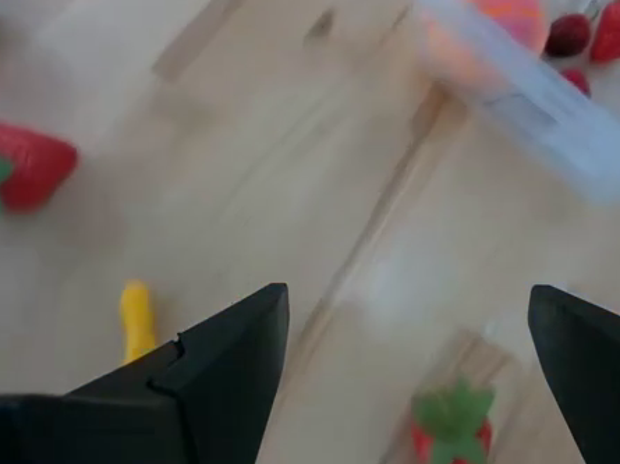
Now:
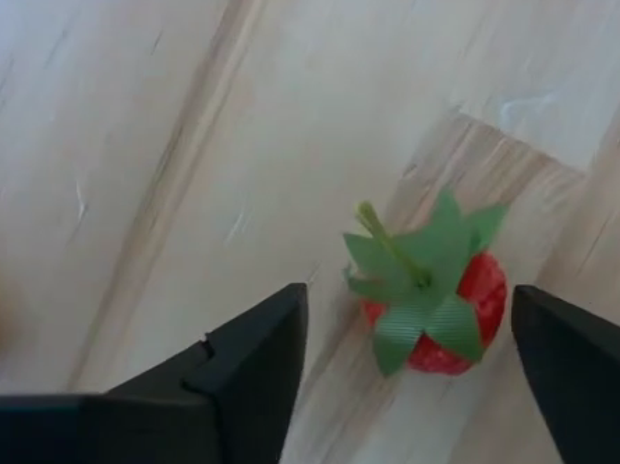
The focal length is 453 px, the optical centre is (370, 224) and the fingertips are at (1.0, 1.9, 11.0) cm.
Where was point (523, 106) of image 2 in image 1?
[497, 327]
